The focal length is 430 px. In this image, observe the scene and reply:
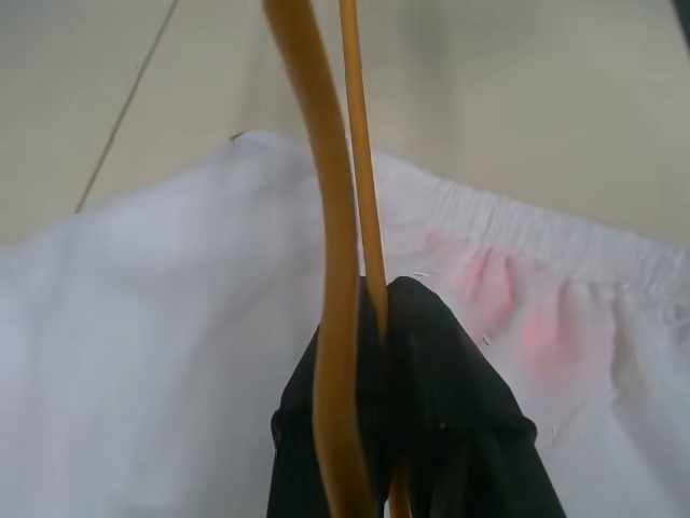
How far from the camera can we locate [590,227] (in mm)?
229

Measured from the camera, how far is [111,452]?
17.8 centimetres

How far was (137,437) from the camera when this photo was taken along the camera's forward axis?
0.180 metres

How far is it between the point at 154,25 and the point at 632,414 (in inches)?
15.59

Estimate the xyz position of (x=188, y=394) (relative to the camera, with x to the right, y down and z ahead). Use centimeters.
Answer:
(-6.9, 5.9, 18.7)

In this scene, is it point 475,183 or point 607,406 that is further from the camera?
point 475,183

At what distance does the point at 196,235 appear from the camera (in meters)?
0.226

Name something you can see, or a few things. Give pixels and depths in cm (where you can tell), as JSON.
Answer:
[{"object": "wire", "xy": [329, 216]}, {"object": "waistband", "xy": [539, 231], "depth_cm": 22.6}]

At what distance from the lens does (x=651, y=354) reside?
0.193m

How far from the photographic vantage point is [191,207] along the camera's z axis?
0.776 feet

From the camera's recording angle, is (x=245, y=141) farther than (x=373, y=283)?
Yes

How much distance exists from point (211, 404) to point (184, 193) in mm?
121

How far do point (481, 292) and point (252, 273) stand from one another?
0.372 ft

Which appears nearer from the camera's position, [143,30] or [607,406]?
[607,406]

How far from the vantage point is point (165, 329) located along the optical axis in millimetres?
202

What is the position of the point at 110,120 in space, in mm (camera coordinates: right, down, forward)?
(-156, -94, 280)

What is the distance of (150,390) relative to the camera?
0.620 ft

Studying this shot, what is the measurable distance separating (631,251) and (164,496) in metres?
0.252
